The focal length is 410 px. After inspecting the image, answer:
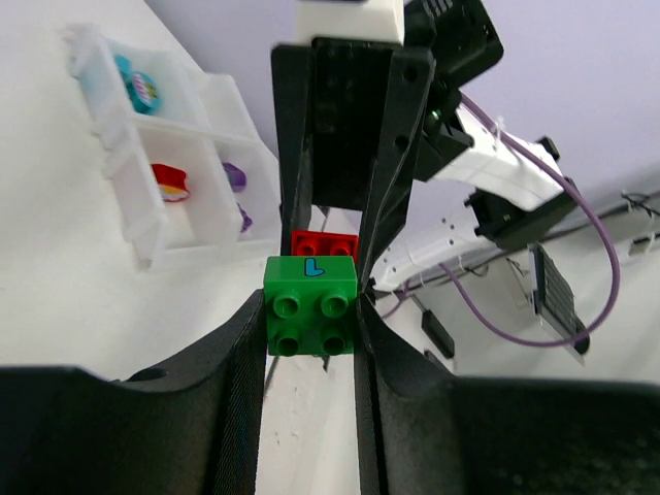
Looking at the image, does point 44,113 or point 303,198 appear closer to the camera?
point 303,198

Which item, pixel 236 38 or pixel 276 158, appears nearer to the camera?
pixel 236 38

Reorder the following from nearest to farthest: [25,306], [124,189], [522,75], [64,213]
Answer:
[25,306] → [64,213] → [124,189] → [522,75]

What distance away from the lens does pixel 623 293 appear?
42.51 inches

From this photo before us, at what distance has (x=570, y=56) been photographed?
2.242 ft

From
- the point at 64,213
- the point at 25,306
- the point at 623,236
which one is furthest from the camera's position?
the point at 623,236

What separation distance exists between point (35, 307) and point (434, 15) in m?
0.432

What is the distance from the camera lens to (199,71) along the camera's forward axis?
2.298 feet

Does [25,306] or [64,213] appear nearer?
[25,306]

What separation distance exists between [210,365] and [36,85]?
1.869ft

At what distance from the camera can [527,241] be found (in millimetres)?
558

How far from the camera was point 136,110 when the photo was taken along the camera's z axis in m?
0.568

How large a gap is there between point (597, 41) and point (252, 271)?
688 millimetres

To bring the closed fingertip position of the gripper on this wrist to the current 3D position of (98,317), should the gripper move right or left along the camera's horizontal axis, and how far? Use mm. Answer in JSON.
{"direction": "left", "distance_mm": 244}

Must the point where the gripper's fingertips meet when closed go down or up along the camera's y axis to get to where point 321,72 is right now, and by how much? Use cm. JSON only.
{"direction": "up", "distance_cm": 11.1}

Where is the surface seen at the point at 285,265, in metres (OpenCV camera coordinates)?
(-0.015, 0.005, 0.143)

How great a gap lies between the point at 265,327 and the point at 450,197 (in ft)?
2.732

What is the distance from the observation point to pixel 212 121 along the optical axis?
699 millimetres

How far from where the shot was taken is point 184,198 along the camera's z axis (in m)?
0.572

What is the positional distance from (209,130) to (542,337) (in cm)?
101.6

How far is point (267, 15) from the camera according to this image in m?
0.720

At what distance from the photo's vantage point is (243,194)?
0.679 metres

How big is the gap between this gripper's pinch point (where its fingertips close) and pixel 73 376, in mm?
116

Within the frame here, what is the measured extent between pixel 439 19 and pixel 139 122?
1.244 feet

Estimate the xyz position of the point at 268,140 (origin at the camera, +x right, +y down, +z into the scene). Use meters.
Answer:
(-0.129, -0.235, 0.869)

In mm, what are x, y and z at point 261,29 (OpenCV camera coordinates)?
(-123, -406, 736)

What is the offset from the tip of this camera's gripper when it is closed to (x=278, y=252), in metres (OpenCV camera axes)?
(-0.079, -0.014, 0.542)
